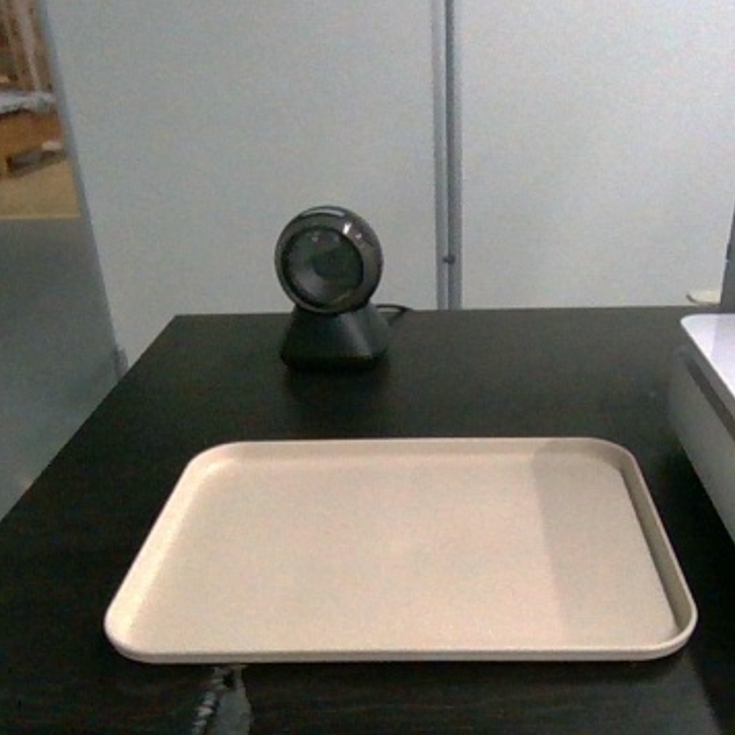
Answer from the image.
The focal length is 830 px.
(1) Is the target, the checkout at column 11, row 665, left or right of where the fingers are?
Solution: left
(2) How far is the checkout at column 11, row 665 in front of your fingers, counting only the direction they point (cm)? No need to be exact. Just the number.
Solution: 24
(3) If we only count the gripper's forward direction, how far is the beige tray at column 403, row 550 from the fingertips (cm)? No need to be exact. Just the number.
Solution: 33
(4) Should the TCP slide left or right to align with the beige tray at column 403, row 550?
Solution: left
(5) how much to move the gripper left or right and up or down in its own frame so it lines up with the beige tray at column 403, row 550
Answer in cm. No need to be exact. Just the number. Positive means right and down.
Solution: (-3, 21)
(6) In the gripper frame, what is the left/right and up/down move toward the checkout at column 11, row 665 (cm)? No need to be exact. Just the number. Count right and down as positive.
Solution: (-22, 21)
